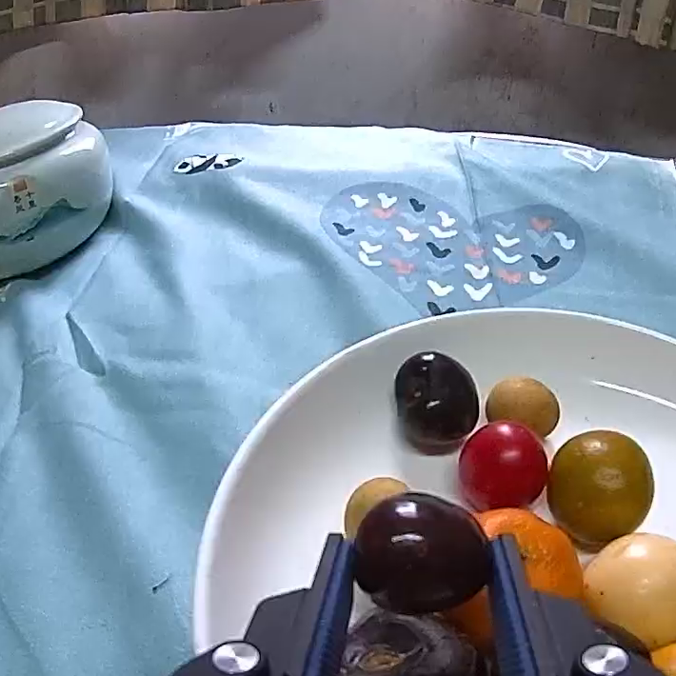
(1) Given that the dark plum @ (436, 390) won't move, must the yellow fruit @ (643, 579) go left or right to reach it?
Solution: left
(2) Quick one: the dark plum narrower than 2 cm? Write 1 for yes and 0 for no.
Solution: 0
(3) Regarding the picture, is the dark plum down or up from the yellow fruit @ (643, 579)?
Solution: up
